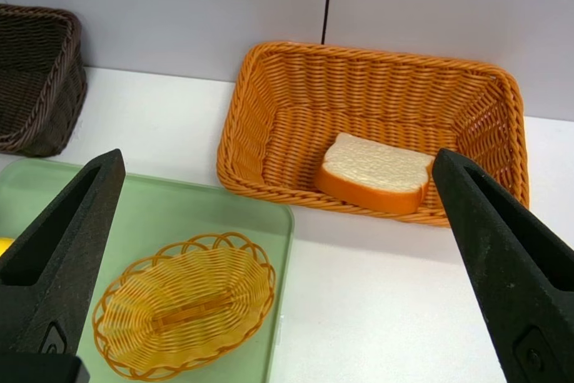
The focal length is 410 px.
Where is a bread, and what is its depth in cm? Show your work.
Position in the image: (376, 171)
Edges: (322, 162), (428, 189)
Size in the image = sqrt((428 - 322)^2 + (189 - 162)^2) = 109 px
Real size ≈ 10.0 cm
Distance = focal length * real size / size in the image = 410 * 10.0 / 109 = 37.6 cm
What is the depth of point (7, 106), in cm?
57.4
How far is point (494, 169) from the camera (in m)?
0.418
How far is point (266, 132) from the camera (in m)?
0.508
